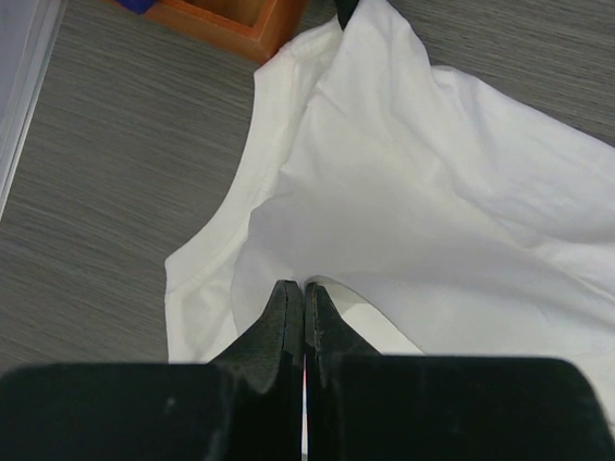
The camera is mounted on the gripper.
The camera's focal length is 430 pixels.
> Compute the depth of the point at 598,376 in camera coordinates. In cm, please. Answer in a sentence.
Along the camera's viewing axis, the point at 598,376 is 26.7 centimetres out.
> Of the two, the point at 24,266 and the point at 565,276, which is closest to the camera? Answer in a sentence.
For the point at 24,266 versus the point at 565,276, closer to the camera is the point at 565,276.
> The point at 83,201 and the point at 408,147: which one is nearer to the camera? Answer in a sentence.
The point at 83,201 and the point at 408,147 differ in depth, and the closer of them is the point at 408,147.
